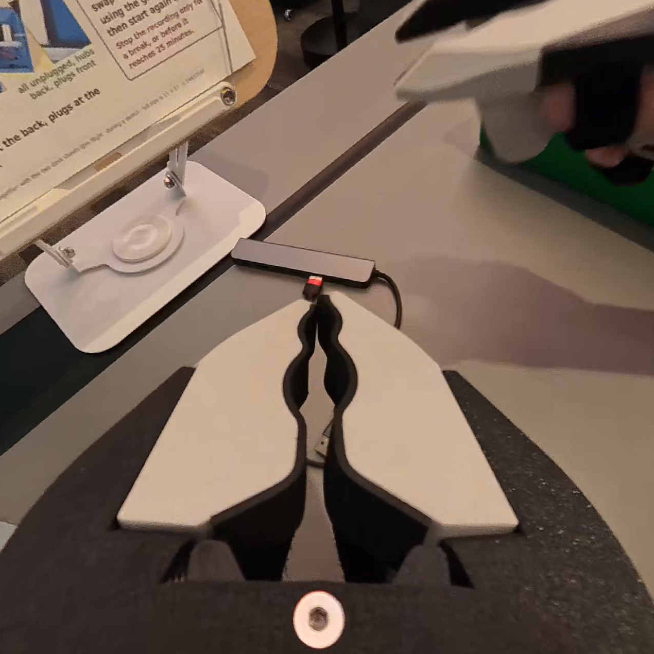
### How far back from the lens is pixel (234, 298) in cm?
About 38.1 centimeters.

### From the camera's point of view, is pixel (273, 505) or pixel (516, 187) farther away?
Pixel (516, 187), by depth.

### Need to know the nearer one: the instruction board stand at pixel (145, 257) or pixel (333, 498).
Looks like pixel (333, 498).

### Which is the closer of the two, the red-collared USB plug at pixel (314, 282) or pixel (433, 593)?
Pixel (433, 593) is nearer.

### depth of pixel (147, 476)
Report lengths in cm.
7.0 centimeters.

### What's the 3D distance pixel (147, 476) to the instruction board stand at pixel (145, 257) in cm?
Estimated: 38.2 centimeters.

